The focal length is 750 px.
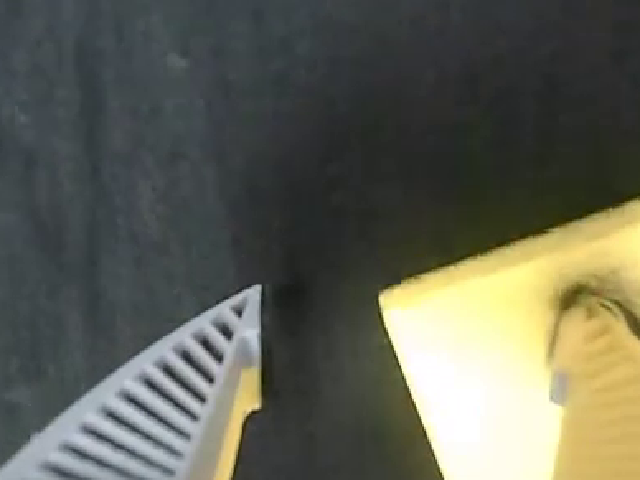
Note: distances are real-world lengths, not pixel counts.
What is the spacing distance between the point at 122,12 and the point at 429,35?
0.043 metres

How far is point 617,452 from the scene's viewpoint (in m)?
0.091

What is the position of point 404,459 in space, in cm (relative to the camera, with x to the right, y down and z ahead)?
(1.5, 3.8, 13.4)

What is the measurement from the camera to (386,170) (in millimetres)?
113

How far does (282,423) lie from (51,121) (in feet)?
0.205

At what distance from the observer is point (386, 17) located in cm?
10.3

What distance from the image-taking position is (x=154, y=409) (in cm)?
9.8

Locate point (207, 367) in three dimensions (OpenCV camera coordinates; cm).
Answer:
(-1.6, 1.8, 10.8)

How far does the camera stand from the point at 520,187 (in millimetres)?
114

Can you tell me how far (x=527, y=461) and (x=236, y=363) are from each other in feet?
0.173

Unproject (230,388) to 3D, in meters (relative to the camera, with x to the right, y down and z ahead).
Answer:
(-0.013, 0.021, 0.107)

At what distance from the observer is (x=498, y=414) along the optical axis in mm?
125

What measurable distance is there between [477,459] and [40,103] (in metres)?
0.089

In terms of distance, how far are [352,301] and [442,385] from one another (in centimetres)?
2.0

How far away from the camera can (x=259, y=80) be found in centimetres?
10.6

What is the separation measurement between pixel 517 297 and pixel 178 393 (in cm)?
5.2

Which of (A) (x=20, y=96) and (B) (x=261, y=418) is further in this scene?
(B) (x=261, y=418)

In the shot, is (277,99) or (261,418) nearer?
(277,99)

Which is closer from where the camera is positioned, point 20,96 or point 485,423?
point 20,96

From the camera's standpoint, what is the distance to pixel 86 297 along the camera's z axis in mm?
117

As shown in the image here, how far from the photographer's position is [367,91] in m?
0.108
